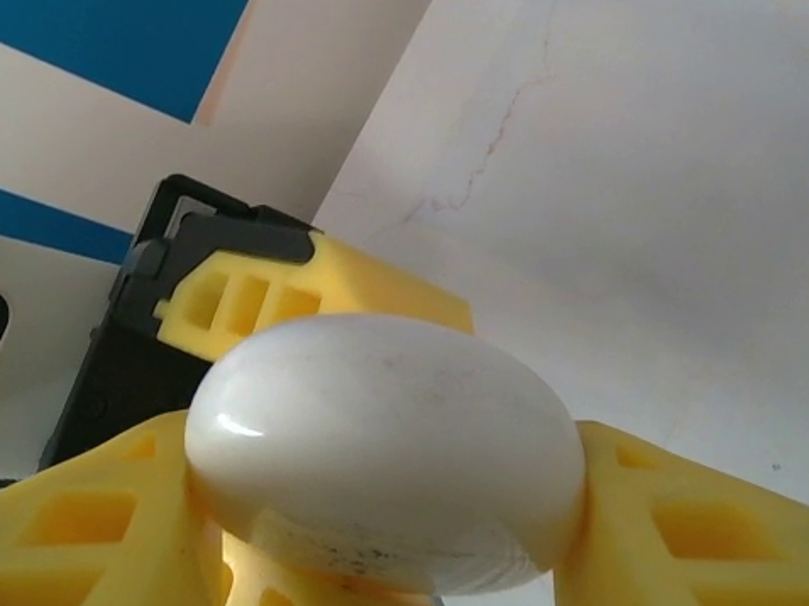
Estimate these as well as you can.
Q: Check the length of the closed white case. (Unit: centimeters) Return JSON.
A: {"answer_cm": 4.5}
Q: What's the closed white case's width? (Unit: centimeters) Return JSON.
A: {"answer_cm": 3.0}
